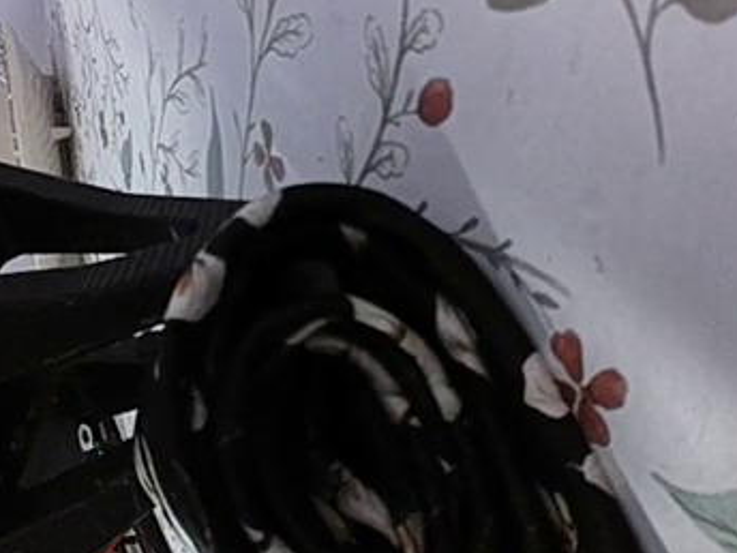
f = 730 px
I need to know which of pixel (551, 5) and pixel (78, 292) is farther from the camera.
pixel (78, 292)
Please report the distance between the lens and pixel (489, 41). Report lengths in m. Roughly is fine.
0.08 meters
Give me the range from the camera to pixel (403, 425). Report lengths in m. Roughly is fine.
0.08 meters
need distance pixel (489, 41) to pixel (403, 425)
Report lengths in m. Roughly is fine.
0.04 meters
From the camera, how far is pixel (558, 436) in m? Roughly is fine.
0.08 meters
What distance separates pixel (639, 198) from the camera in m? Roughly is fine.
0.06 meters
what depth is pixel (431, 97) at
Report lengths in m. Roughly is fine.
0.09 meters
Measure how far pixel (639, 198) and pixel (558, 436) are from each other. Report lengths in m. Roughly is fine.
0.03 meters
